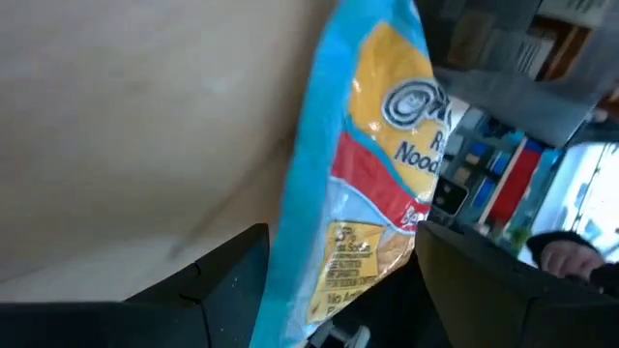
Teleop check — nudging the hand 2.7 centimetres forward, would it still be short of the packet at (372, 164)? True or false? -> false
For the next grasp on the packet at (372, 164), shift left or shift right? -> right
